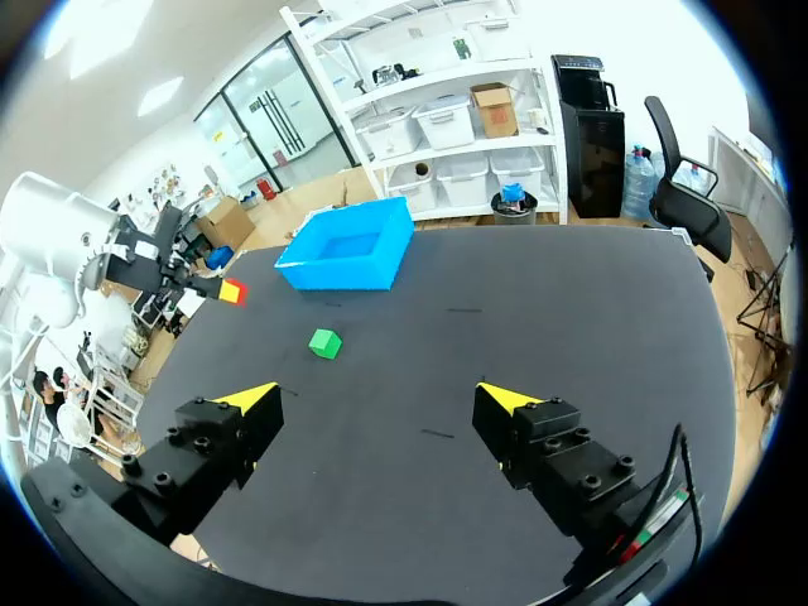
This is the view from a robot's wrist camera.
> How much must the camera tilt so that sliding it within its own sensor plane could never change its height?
About 45 degrees.
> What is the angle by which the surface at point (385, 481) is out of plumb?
About 90 degrees.
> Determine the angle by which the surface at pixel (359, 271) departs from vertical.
About 2 degrees.
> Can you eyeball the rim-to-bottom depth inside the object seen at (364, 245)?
About 7 cm.
